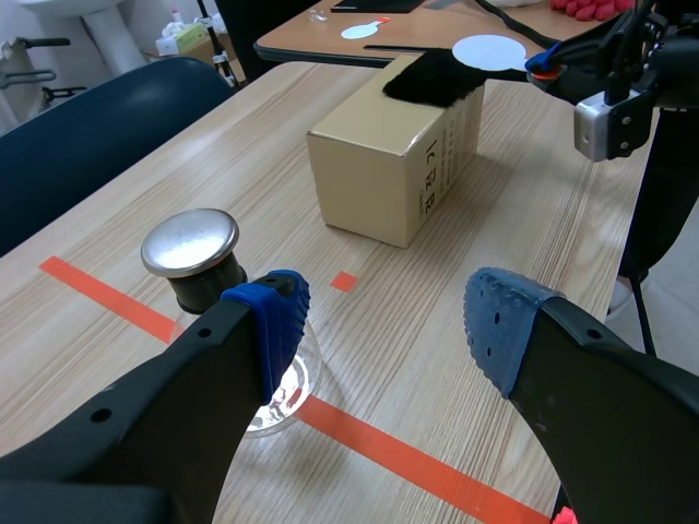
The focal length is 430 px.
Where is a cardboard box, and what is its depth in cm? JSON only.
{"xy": [387, 155], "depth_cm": 34.0}
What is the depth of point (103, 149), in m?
0.60
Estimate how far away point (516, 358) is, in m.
0.12
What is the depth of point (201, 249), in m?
0.21
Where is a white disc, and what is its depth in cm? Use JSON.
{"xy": [482, 51], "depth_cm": 41.0}
